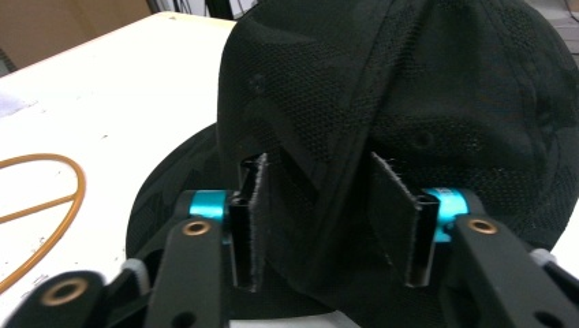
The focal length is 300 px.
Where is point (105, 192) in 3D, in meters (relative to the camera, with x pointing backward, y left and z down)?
(-0.225, 0.140, 0.022)

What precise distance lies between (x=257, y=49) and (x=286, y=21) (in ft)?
0.06

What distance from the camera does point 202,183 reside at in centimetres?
19.3

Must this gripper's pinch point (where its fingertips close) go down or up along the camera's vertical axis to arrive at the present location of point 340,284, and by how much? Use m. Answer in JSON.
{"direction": "down", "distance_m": 0.042}

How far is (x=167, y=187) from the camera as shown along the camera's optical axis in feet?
0.65

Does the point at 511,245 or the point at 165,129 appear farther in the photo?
the point at 165,129

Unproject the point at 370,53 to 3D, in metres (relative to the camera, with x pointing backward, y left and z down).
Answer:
(-0.098, -0.027, -0.036)

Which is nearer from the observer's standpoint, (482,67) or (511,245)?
(511,245)

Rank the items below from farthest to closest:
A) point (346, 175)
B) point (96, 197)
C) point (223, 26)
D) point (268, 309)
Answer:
point (223, 26) → point (96, 197) → point (268, 309) → point (346, 175)

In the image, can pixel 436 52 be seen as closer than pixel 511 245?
No

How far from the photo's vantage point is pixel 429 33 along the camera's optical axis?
0.320 ft

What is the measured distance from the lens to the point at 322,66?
0.10m

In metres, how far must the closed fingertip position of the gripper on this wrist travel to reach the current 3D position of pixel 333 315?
0.07

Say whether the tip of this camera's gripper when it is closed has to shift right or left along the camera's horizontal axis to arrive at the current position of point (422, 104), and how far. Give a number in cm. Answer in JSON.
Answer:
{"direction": "right", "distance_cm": 3.4}

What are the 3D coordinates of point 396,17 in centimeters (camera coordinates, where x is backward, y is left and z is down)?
(-9.8, -3.6, -4.9)

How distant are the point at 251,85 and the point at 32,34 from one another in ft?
6.19

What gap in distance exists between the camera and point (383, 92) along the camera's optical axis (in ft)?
0.31

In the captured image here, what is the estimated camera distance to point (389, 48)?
0.10 metres

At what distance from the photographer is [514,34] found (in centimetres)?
9.9

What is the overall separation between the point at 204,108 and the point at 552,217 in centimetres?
27.0

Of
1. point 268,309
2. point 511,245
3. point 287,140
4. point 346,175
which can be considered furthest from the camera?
point 268,309

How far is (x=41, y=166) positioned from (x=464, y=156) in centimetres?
32.2

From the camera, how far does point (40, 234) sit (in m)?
0.20

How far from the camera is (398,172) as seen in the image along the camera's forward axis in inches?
3.10

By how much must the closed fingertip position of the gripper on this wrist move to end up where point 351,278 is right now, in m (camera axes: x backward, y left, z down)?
(-0.003, -0.016, 0.038)

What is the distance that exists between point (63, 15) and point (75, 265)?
1.81m

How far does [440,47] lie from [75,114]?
1.202 ft
